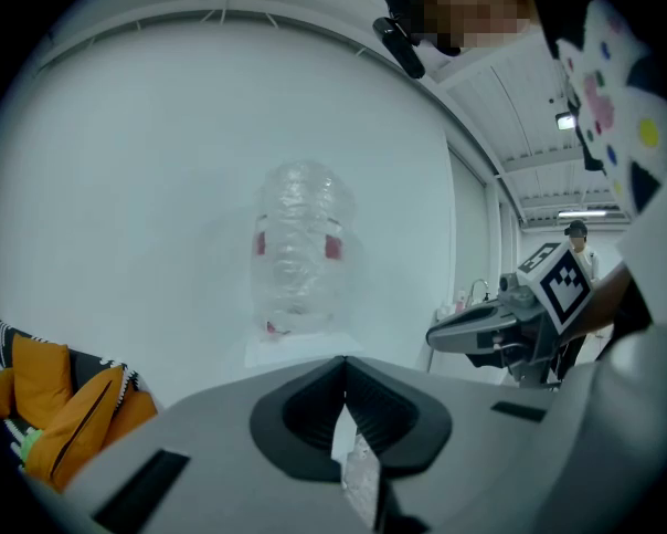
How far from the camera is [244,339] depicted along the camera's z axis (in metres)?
0.537

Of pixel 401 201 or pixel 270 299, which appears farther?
pixel 401 201

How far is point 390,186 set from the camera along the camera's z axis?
2.702 ft

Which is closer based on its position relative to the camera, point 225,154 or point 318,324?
point 318,324

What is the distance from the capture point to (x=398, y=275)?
84.2cm

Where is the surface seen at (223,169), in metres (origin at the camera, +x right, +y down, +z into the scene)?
(-0.406, -0.362, 0.510)

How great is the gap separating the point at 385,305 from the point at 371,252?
0.281 metres

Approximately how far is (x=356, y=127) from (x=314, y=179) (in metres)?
0.640

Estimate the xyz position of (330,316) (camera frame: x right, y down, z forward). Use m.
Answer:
(-0.009, 0.150, 0.489)

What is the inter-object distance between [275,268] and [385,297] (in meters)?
0.612

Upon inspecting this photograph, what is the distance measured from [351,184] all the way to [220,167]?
54.9 cm

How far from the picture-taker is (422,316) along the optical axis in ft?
3.067

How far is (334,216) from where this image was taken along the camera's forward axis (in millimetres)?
424

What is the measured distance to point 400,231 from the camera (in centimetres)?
84.7

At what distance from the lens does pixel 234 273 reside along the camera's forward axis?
0.533 metres

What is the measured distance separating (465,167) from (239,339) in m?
2.840

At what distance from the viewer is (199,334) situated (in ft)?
1.554

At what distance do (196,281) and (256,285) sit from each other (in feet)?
0.943

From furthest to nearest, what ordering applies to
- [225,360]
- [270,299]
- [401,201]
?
[401,201] > [225,360] > [270,299]

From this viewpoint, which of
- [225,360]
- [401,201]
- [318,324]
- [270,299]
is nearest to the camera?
[270,299]

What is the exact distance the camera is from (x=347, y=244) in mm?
717

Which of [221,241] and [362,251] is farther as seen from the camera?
[362,251]

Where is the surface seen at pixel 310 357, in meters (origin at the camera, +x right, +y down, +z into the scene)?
(-0.052, 0.202, 0.342)
